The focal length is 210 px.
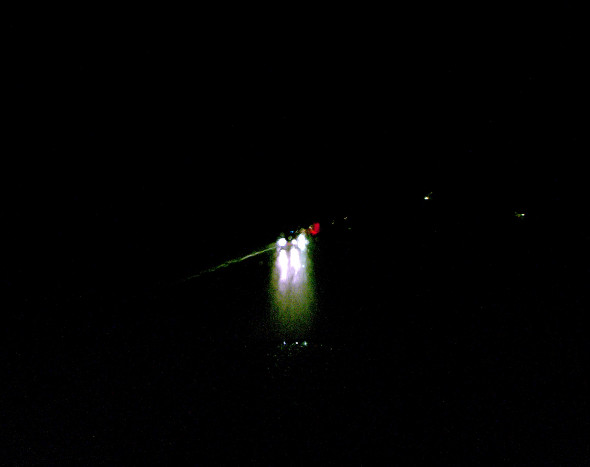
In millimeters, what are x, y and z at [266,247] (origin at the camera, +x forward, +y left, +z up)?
(26710, 3852, -1488)

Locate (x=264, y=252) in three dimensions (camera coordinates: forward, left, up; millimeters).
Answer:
(20614, 3192, -1648)

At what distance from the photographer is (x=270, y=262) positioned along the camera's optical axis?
43.2ft

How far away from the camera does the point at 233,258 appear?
1657cm

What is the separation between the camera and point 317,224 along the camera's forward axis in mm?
79857

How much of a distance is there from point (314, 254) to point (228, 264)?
6852 millimetres

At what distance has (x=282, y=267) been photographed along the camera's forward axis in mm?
10821

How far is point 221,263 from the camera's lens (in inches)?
531

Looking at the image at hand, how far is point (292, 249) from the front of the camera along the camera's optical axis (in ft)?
74.8

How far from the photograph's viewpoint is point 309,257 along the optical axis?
14900 mm

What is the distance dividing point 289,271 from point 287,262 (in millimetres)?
3274

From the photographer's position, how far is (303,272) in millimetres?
9121

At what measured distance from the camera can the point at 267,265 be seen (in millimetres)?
11845

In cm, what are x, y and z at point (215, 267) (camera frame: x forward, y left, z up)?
(1158, 449, -174)

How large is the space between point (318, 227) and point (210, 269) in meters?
70.5
